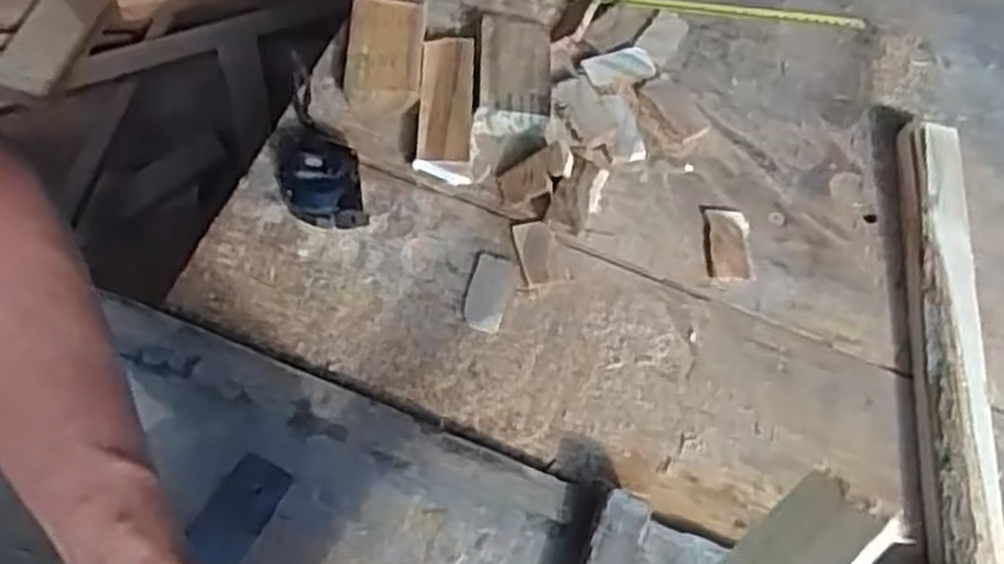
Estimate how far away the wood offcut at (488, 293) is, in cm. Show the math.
Edge pixels: (503, 257), (479, 331)
Real span ≈ 5.7 cm
Apparent span = sqrt((503 - 479)^2 + (331 - 257)^2) = 78 px
Focal length ≈ 870 px
Distance from the camera = focal length * real span / apparent span = 870 * 5.7 / 78 = 63.6 cm
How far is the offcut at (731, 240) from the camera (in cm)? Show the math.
Edge pixels: (722, 208), (730, 282)
Real span ≈ 5.8 cm
Apparent span = sqrt((730 - 722)^2 + (282 - 208)^2) = 74 px
Distance from the camera = focal length * real span / apparent span = 870 * 5.8 / 74 = 68.2 cm
